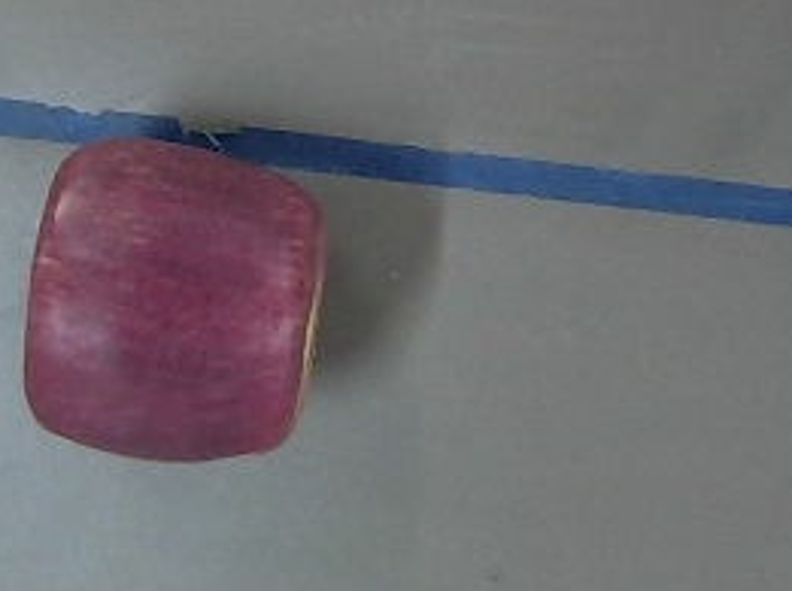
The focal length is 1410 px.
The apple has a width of 65 millimetres.
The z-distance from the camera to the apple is 313 millimetres.
